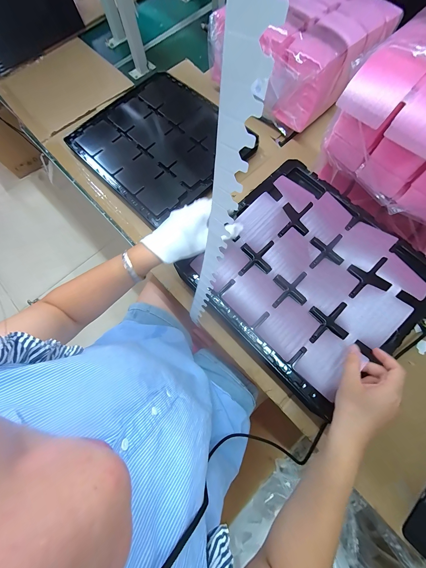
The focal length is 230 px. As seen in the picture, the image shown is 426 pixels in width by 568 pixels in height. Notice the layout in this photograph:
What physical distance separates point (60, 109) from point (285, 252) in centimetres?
90.6

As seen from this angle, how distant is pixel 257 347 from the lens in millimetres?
377

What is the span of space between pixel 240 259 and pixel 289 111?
0.398 meters

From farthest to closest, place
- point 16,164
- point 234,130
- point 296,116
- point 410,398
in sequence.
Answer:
point 16,164
point 296,116
point 410,398
point 234,130

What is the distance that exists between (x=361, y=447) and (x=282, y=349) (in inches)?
5.94

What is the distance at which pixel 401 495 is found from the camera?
371 millimetres

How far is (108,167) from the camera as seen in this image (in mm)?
543

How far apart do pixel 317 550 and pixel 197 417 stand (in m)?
0.205

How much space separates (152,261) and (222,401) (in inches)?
13.63

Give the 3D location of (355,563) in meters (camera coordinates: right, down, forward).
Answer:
(0.324, 0.634, 0.512)

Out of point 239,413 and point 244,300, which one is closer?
point 244,300

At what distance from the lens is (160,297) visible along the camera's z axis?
0.646 metres

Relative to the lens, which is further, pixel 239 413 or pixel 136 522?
pixel 239 413

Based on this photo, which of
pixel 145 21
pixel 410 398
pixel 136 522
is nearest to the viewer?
pixel 136 522

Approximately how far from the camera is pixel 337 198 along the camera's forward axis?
44.0 cm

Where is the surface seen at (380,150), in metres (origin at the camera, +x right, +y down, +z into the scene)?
(0.280, -0.224, 0.378)

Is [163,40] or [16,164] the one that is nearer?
[163,40]

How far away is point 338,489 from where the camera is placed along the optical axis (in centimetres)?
27.5

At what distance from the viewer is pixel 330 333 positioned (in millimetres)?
378

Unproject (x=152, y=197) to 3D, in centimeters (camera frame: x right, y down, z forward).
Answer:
(-14.1, -20.1, 52.4)

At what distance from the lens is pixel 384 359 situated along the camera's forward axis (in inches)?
13.01

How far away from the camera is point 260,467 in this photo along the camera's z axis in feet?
2.048

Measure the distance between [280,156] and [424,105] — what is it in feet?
1.027
